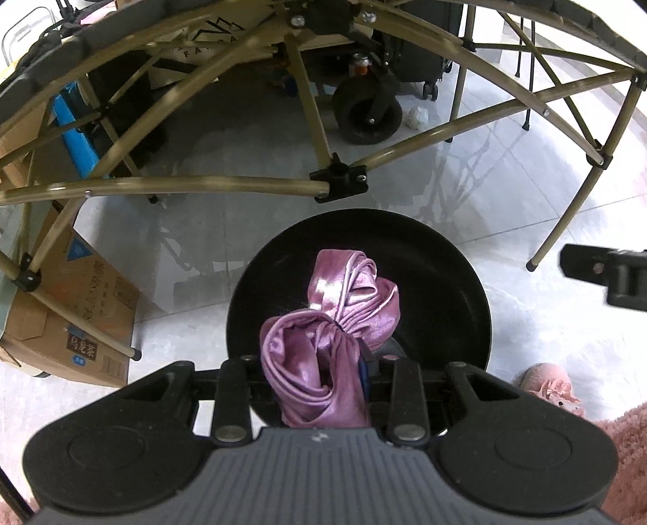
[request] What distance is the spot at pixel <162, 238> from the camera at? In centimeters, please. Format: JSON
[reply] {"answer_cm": 64.4}
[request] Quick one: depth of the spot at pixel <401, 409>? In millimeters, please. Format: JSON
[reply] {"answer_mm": 68}
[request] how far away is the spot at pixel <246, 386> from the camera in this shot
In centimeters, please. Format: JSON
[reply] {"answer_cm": 8.1}
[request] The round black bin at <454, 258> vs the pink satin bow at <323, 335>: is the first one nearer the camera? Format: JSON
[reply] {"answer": false}
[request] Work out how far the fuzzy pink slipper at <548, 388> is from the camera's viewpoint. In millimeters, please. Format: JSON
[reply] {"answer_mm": 346}
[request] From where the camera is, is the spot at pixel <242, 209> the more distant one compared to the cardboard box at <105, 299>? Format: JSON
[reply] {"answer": true}
